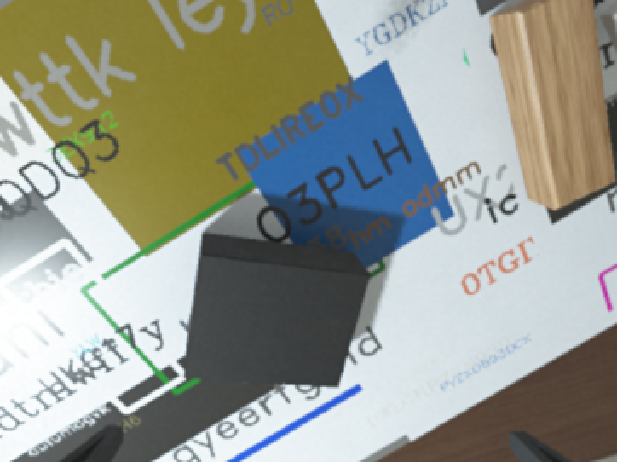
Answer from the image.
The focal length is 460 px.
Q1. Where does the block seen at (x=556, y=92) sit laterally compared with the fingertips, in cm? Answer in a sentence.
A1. The lateral offset of the block seen at (x=556, y=92) from the gripper fingertips is 10.9 cm to the right.

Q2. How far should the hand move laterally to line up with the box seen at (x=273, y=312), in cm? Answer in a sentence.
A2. The lateral offset of the box seen at (x=273, y=312) from the gripper fingertips is 1.3 cm to the left.

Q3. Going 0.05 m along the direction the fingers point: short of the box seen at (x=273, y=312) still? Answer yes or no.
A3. yes

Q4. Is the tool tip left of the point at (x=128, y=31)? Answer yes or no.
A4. no

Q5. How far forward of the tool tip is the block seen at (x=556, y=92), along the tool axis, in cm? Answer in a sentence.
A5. Only counting the approach direction, the block seen at (x=556, y=92) is forward of the fingertip plane by 9.8 cm.

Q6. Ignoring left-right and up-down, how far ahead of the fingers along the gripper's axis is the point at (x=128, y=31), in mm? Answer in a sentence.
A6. The approach depth from the fingertips to the point at (x=128, y=31) is about 89 mm.

